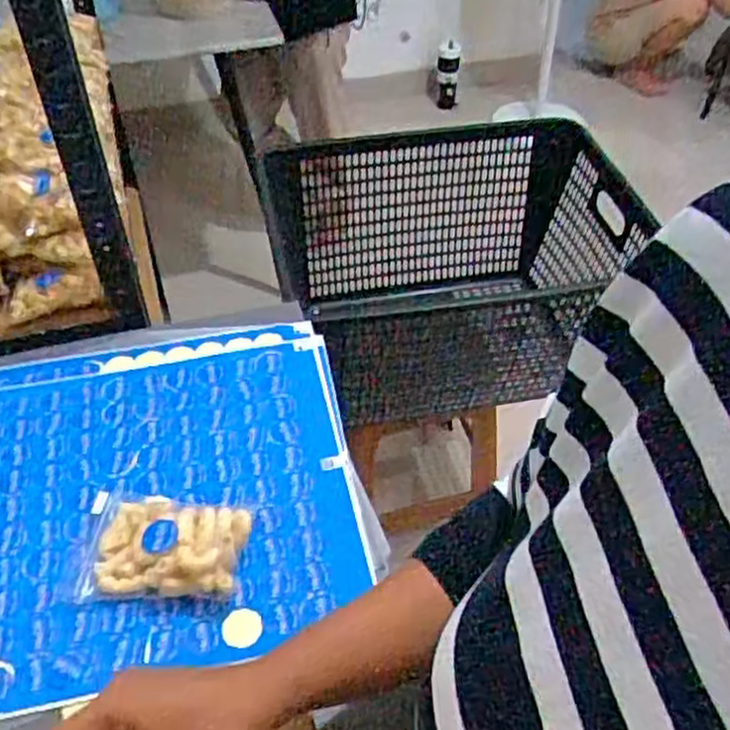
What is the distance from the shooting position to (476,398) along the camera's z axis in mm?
1121

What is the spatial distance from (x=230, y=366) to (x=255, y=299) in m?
1.28

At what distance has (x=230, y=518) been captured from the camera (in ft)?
1.98

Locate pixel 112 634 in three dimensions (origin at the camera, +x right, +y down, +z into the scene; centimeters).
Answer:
(-18.7, 19.9, 56.7)

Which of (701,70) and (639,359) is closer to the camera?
(639,359)

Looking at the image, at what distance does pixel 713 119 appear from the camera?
2.32 meters

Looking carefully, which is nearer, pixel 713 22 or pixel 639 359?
pixel 639 359

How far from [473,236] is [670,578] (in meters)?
1.14

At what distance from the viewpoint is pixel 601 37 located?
237.5 cm

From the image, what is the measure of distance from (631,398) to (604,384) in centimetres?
1.6

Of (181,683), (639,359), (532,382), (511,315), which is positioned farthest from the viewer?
(532,382)

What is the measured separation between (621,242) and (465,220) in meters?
0.29

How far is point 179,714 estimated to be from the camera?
40.3 cm

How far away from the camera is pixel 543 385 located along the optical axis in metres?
1.13

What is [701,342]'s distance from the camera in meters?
0.26

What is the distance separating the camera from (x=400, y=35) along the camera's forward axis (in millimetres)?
2635

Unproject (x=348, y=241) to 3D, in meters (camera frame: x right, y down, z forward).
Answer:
(-0.028, -0.211, 1.307)

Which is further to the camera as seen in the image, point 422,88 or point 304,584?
point 422,88

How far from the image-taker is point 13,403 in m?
0.72

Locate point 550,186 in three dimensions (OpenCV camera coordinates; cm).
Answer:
(31.4, -30.1, 129.3)

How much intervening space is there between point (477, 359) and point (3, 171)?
633mm

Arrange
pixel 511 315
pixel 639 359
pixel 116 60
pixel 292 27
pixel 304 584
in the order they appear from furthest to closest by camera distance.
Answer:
pixel 292 27 > pixel 116 60 > pixel 511 315 > pixel 304 584 > pixel 639 359

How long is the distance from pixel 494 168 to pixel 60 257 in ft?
2.38
